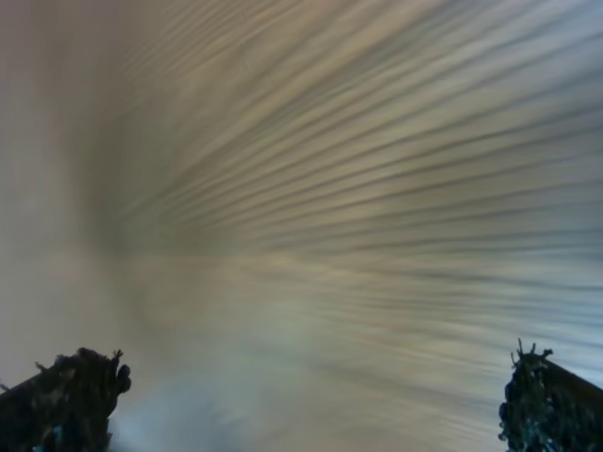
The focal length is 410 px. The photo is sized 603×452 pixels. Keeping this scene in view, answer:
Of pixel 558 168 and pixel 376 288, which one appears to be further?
pixel 376 288

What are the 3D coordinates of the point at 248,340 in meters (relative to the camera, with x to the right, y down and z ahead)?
(-0.041, 0.088, 0.316)

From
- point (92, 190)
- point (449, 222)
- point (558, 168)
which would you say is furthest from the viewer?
point (92, 190)

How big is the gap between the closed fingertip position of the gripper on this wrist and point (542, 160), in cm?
10.6

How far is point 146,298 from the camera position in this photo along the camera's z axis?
1.419ft

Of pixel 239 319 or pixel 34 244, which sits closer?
pixel 239 319

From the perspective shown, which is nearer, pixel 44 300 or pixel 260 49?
pixel 260 49

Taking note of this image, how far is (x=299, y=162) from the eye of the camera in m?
0.214

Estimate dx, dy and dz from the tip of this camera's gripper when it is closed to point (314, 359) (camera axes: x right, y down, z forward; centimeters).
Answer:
(0.6, 5.3, 17.1)

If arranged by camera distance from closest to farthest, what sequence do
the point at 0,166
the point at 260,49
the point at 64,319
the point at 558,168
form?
the point at 558,168 → the point at 260,49 → the point at 0,166 → the point at 64,319

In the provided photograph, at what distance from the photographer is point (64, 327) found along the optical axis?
774 mm

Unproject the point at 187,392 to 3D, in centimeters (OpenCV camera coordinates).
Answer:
(-12.3, 18.1, 44.8)

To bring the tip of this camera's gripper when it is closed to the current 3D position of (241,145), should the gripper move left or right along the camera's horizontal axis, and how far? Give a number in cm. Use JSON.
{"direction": "left", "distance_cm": 3.8}

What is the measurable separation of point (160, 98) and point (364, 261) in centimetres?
18.4

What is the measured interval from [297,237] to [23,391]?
172 mm

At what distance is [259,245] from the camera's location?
263 mm

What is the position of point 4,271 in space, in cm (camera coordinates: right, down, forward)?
(-54.1, 8.4, 75.9)

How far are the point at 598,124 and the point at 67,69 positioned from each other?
408mm

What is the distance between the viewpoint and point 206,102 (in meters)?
0.250

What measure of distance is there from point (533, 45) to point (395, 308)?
12.9cm

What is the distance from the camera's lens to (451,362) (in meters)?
0.192

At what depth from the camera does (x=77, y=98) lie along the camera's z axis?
0.378 metres

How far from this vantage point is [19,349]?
0.753m

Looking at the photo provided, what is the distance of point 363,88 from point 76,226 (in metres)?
0.459

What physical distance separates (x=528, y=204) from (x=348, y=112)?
0.276 feet

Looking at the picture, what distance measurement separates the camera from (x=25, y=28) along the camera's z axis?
40.5 cm

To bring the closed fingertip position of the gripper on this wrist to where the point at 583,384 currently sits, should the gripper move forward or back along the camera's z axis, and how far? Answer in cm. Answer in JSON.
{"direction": "back", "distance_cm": 2.2}
